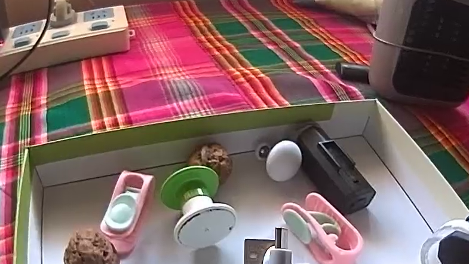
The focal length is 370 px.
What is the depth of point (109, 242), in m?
0.17
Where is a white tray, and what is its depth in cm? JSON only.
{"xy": [404, 175], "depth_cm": 24.1}
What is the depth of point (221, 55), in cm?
34.7
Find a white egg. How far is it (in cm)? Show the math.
Pixel: (284, 159)
Edges: (283, 140), (283, 181)
Apparent size = 181 - 140 = 41 px
Real size ≈ 2.5 cm
Depth = focal length · real size / apparent size = 370 · 2.5 / 41 = 22.6 cm
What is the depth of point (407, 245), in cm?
21.3
